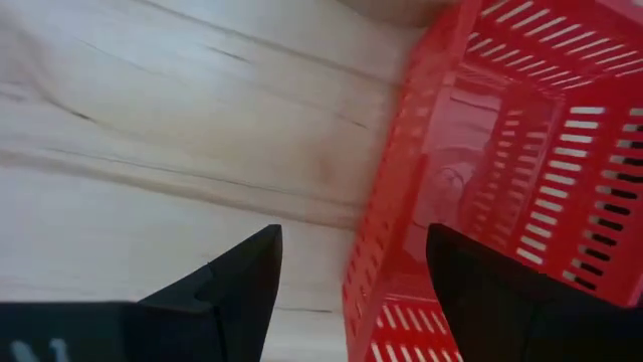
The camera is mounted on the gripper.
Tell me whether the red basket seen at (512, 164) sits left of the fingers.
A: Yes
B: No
B
